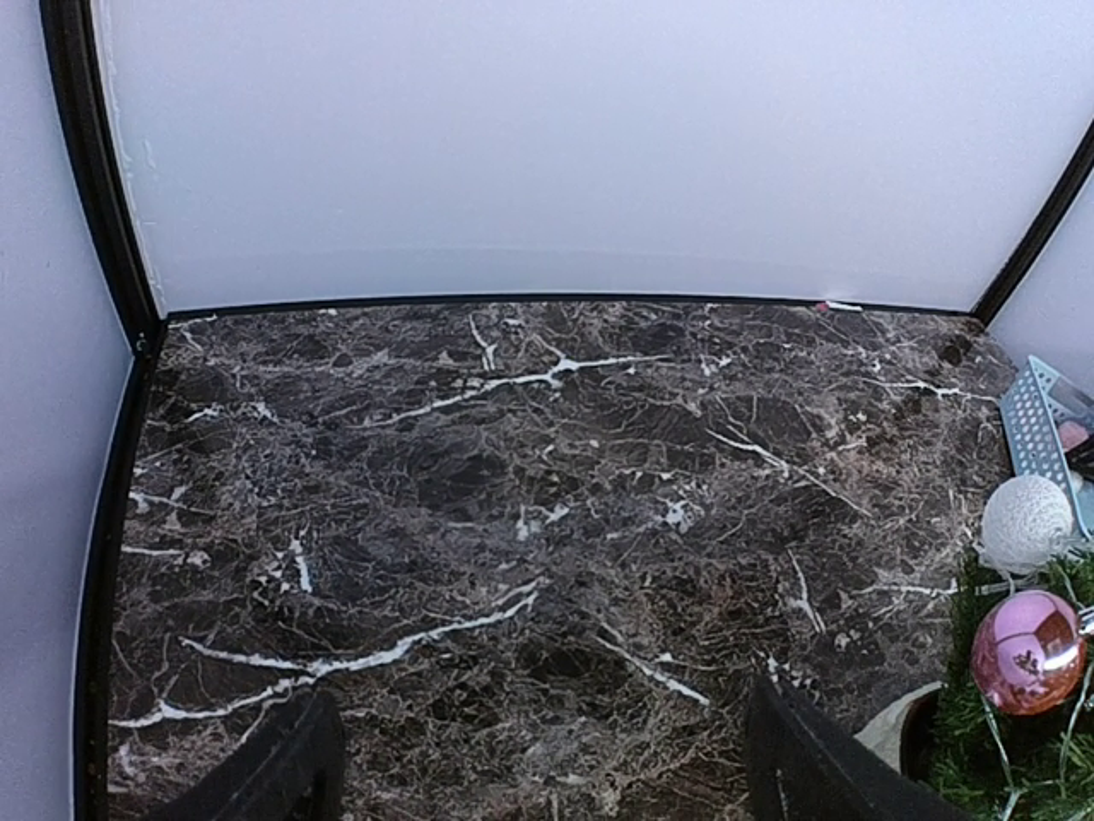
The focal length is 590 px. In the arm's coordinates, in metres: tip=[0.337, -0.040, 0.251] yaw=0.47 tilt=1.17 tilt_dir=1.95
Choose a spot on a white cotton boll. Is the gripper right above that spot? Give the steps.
White cotton boll: pixel (1028, 513)
Where the gripper would land: (461, 809)
Gap right in the image ≈ 0.242 m
Gap up in the image ≈ 0.079 m
Image right, in the arm's axes = (cos(yaw), sin(yaw)) = (cos(0.47), sin(0.47)) = (0.892, 0.453)
Image up, in the arm's axes = (-sin(yaw), cos(yaw)) = (-0.453, 0.892)
Move = gap right × image right + gap up × image up = 0.242 × (0.892, 0.453) + 0.079 × (-0.453, 0.892) = (0.180, 0.180) m
Goal = tip + move = (0.337, -0.040) + (0.180, 0.180) = (0.517, 0.140) m
Distance to move = √(0.180² + 0.180²) = 0.255 m
Lined up (within 0.02 m)? 0.255 ≥ 0.02, so no
